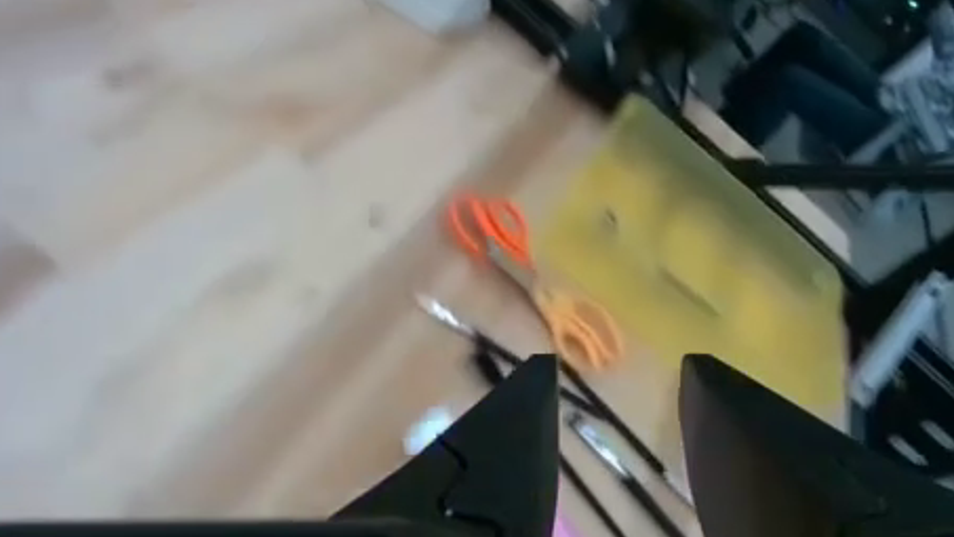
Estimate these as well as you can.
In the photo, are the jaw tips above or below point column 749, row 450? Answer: The jaw tips appear above point column 749, row 450 in the photo.
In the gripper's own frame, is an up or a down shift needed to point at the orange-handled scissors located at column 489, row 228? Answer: It's down.
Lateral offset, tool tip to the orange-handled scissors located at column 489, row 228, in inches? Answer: About 2.6 in to the left, I think.
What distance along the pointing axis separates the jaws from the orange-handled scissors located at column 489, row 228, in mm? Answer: 369 mm ahead.
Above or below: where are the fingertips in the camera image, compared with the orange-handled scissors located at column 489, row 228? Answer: In the camera image, the fingertips are below the orange-handled scissors located at column 489, row 228.
